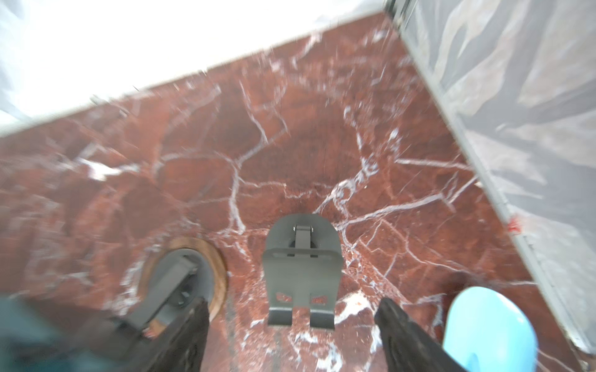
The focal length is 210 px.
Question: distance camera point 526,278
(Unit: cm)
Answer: Estimated at 20.7 cm.

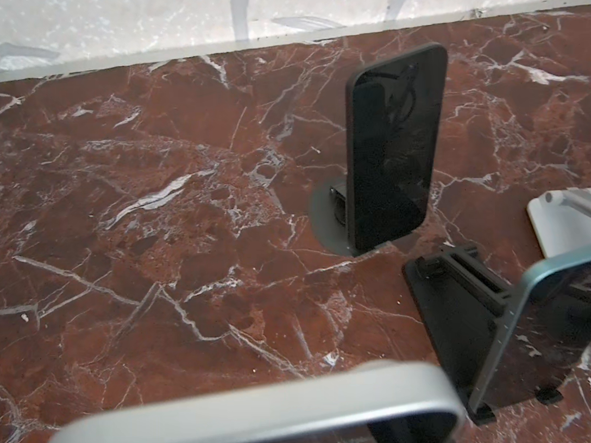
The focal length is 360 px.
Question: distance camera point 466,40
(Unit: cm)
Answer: Estimated at 47.5 cm.

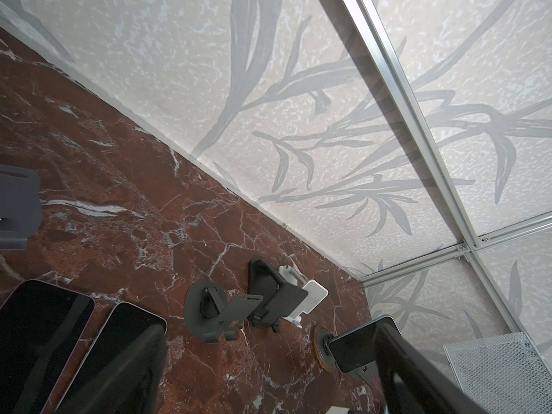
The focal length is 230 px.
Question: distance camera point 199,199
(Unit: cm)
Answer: Estimated at 46.3 cm.

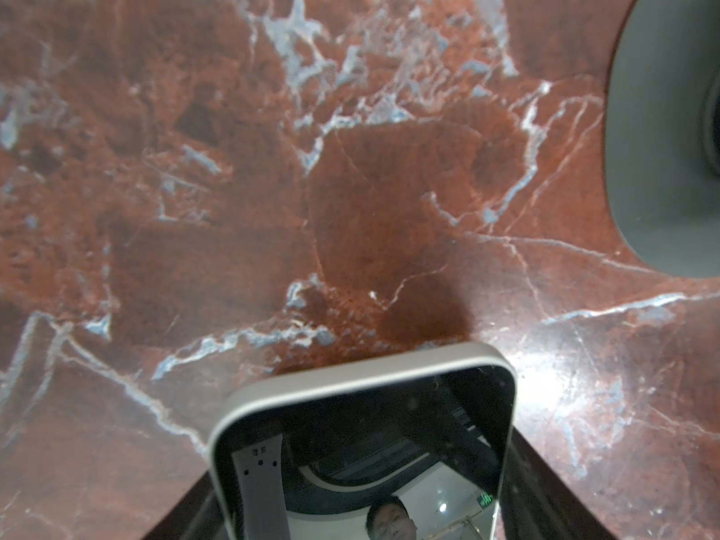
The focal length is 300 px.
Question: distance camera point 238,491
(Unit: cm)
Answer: Estimated at 6.4 cm.

